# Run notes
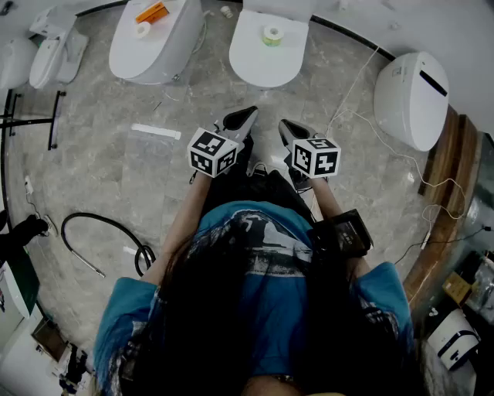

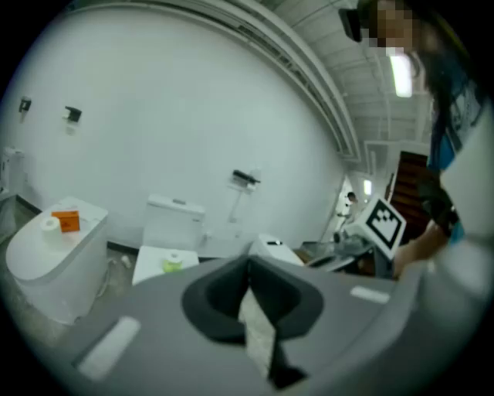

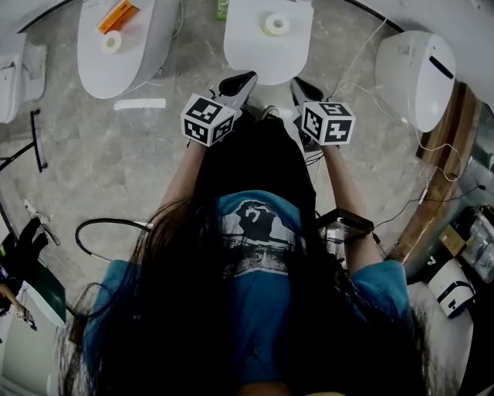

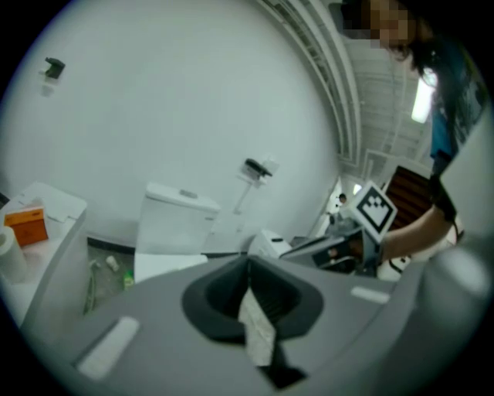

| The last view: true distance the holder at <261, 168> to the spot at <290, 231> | 1.64 meters |
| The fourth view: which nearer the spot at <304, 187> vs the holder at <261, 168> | The holder at <261, 168> |
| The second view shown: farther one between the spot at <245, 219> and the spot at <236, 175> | The spot at <245, 219> |
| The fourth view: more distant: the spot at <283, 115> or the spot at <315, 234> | The spot at <315, 234> |
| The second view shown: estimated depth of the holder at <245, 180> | 1.22 meters |
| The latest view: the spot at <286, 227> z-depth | 1.99 meters |
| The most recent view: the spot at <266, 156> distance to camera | 1.08 meters |
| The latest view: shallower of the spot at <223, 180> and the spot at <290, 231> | The spot at <223, 180> |
